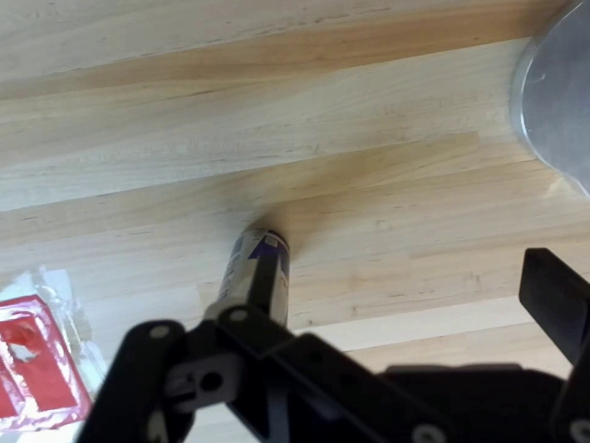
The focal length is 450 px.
> Checking: how far is point (70, 86) from my camera right now? Tell me briefly.
About 36.2 cm from the camera.
> I'd like the distance from the camera to point (568, 131). Tell me briefly.
Roughly 35.0 cm from the viewpoint.
> i need the depth for point (231, 82)
Tell me briefly.
Roughly 35.9 cm.
> In terms of depth, which comes first from the camera: point (564, 97) or point (3, 308)? Tell me briefly.
That would be point (564, 97).
